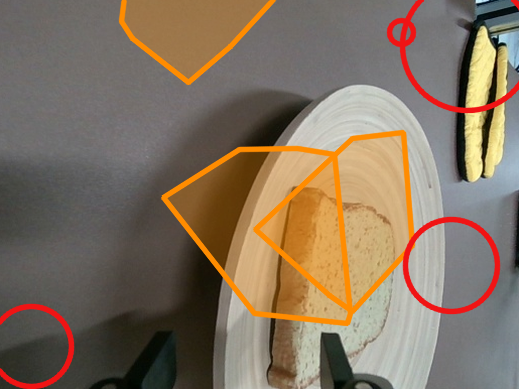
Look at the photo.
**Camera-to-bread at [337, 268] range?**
around 25.0 centimeters

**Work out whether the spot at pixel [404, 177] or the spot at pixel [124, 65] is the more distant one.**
the spot at pixel [404, 177]

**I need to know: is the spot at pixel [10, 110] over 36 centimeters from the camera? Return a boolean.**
false

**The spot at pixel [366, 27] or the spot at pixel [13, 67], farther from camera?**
the spot at pixel [366, 27]

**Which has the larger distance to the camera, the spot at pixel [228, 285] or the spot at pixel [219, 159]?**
the spot at pixel [219, 159]

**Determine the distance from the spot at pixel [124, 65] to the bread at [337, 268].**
around 16.9 centimeters

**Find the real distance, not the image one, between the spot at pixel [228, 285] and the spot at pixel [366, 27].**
around 28.7 centimeters

